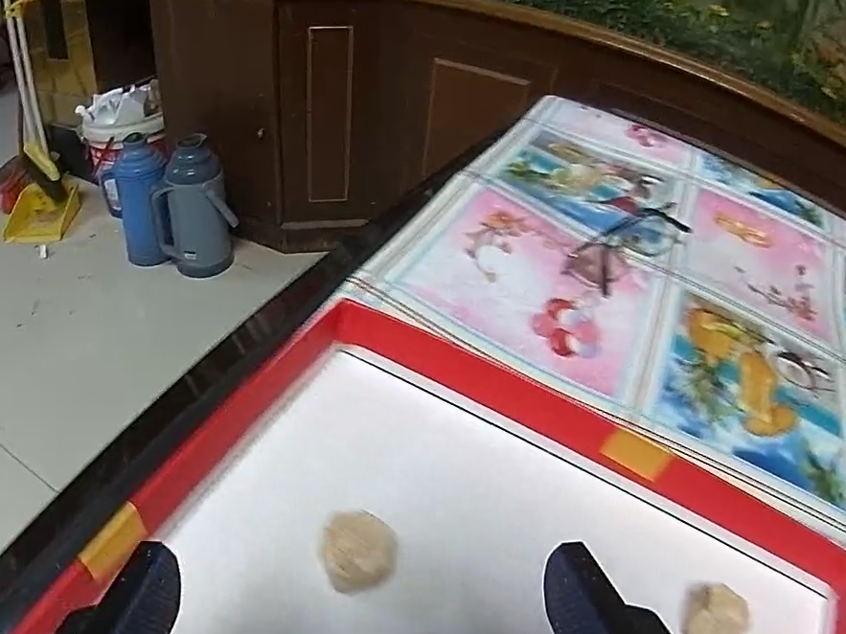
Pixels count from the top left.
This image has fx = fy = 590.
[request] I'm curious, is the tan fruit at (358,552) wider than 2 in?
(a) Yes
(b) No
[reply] (b) No
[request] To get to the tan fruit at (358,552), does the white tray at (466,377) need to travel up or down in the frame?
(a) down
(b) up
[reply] (a) down
